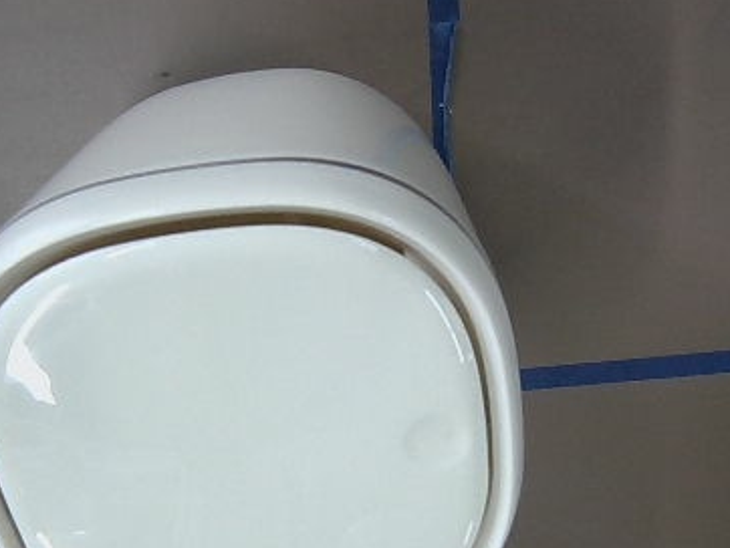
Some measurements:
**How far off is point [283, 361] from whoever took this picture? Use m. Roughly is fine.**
About 0.20 m.

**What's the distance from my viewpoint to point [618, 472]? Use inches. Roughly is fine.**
Estimated at 15 in.

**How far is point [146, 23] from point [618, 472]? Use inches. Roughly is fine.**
Approximately 10 in.

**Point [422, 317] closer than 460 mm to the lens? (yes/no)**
yes

